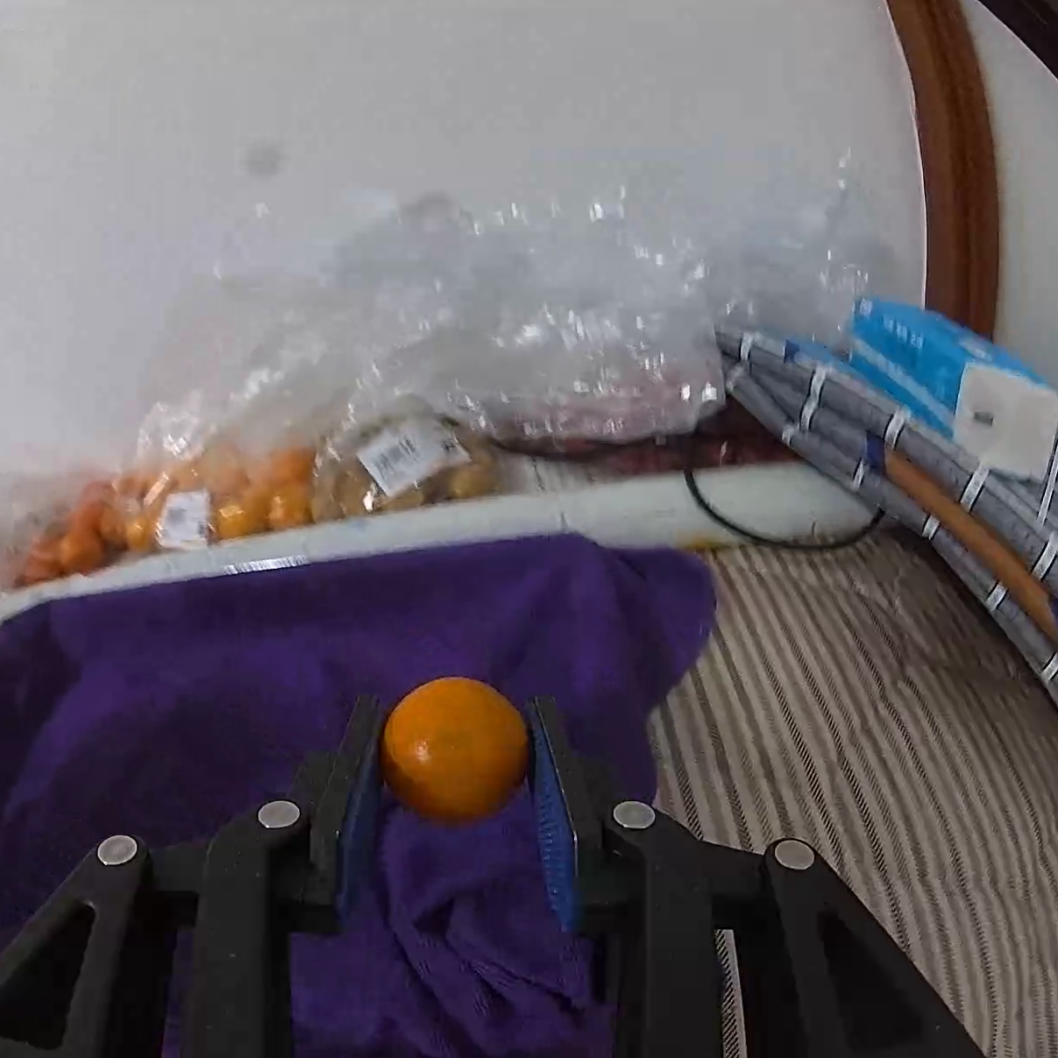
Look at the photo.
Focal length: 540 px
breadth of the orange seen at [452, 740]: 29 millimeters
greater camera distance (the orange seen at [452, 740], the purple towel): the purple towel
